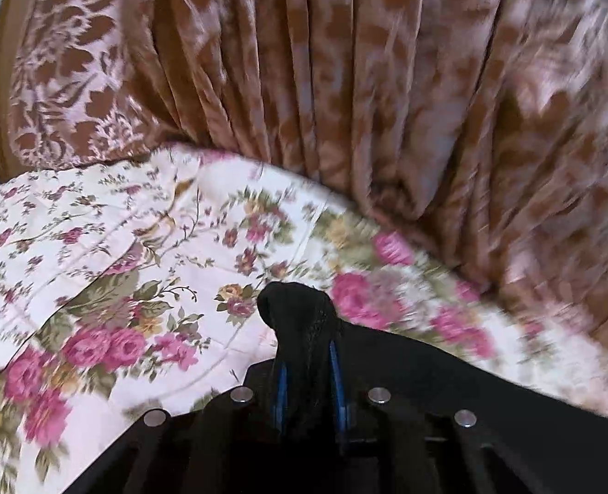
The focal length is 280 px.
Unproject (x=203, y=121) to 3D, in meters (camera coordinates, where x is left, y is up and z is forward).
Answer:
(0.124, 0.157, 0.311)

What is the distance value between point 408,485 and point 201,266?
0.218m

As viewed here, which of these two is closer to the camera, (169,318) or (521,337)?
(169,318)

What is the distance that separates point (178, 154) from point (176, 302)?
220 millimetres

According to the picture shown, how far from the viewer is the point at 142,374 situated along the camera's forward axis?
0.143m

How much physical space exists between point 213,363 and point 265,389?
0.102 meters

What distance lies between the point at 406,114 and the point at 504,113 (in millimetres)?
94

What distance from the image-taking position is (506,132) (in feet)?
0.640

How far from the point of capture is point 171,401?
0.137 metres

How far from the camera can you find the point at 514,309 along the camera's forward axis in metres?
0.261

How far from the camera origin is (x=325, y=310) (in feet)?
0.415

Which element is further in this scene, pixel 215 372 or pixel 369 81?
pixel 369 81

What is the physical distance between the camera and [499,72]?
0.168m

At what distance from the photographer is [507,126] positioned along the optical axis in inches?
7.51

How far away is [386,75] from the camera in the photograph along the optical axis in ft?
0.694

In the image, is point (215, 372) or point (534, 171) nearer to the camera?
point (215, 372)

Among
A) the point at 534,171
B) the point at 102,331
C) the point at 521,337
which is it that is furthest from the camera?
the point at 521,337

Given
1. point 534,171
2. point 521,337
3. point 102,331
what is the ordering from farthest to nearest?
point 521,337 → point 534,171 → point 102,331

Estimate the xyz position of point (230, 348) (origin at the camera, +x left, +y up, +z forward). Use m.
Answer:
(0.050, -0.068, 0.177)

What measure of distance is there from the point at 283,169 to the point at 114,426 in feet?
1.017

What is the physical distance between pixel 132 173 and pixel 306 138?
0.225 m

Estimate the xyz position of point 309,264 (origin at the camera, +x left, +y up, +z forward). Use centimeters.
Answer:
(-0.5, -1.6, 25.6)

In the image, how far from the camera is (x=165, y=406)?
0.437 feet
